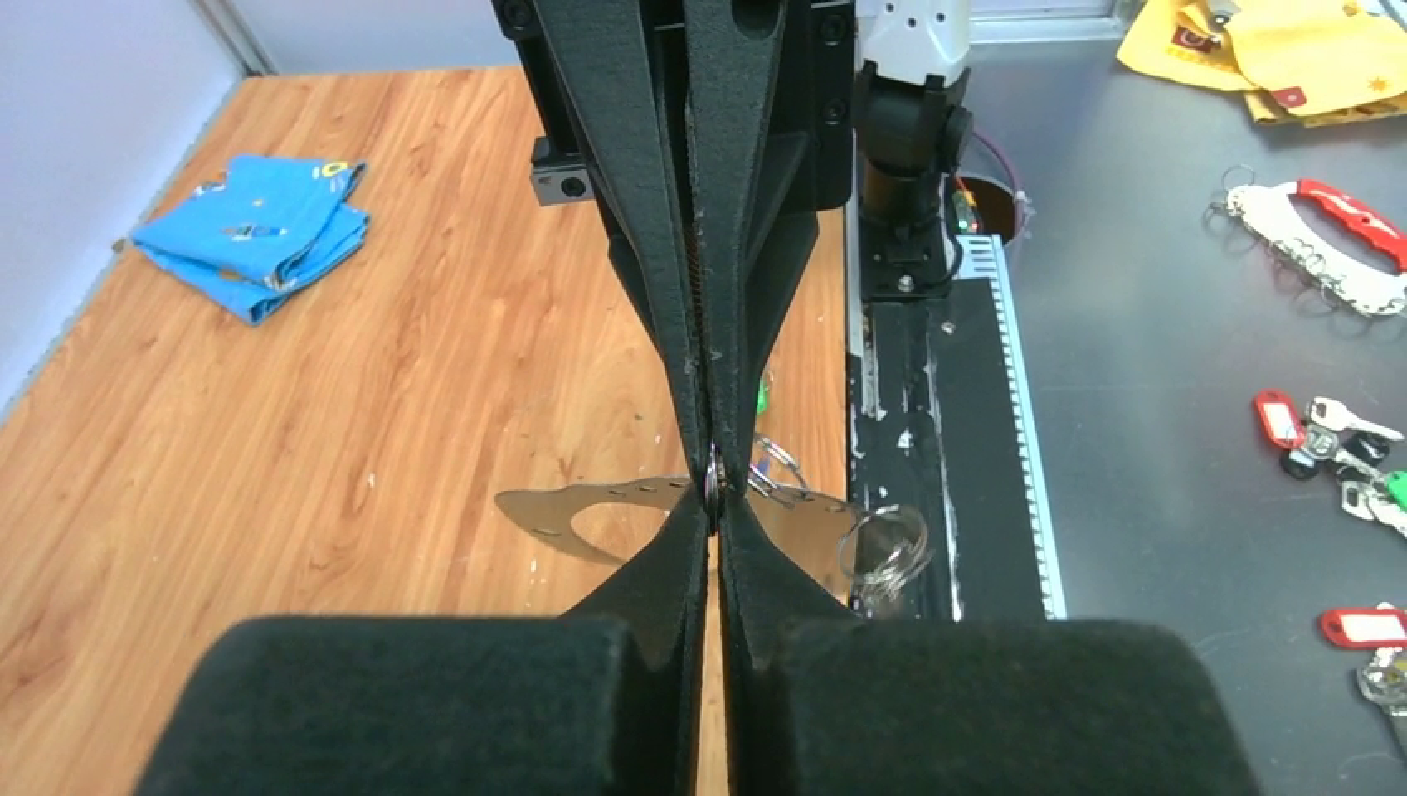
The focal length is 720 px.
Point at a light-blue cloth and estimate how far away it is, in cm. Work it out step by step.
Location: (261, 231)
Opposite edges: (188, 284), (350, 163)
Size in pixels = √((350 − 188)² + (284 − 163)²) = 202 px
Actual size ≈ 19.0 cm
Distance from the camera = focal length × actual size / size in pixels = 720 × 19.0 / 202 = 67.7 cm
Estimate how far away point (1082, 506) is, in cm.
47.5
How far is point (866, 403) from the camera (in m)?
0.54
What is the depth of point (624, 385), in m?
0.56
